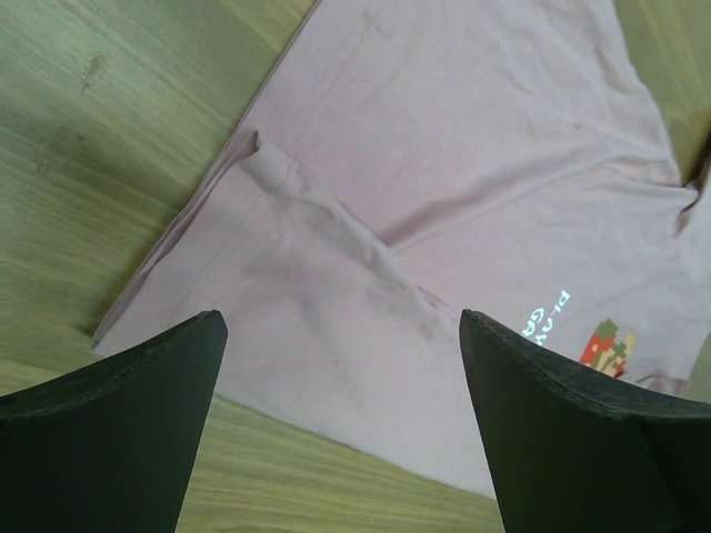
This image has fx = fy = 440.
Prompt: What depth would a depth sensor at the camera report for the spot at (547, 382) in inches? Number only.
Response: 3.4

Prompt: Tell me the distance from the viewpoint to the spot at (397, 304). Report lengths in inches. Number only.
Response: 11.0

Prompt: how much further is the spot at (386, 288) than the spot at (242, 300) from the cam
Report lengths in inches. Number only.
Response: 1.8

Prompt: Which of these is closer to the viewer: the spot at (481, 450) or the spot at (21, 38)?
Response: spot at (21, 38)

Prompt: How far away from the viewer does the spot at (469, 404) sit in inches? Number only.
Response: 13.8

